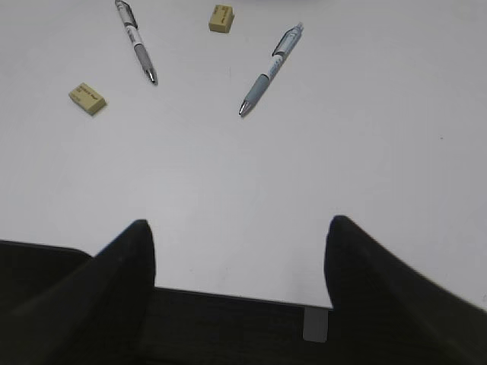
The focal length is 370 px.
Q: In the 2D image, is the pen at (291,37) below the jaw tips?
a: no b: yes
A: a
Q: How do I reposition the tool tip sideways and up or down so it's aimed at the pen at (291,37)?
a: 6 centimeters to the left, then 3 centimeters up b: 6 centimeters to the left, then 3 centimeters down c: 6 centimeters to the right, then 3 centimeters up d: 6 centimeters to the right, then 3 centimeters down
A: c
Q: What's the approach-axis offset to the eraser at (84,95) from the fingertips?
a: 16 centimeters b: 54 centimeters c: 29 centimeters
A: c
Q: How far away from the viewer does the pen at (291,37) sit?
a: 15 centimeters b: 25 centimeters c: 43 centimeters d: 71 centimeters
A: c
